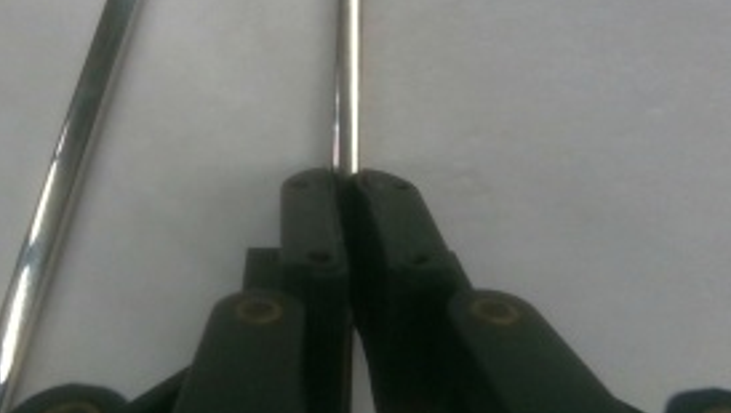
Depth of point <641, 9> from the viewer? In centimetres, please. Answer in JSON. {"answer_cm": 11.1}
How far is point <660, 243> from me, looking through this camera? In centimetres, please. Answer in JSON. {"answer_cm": 12.2}
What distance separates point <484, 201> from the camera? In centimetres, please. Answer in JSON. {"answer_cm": 11.5}
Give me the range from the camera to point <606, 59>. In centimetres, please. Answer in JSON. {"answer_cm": 11.2}
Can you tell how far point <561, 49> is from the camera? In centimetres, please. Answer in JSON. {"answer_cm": 11.0}
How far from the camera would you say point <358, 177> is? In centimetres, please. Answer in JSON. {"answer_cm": 10.0}
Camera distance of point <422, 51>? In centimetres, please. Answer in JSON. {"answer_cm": 10.7}
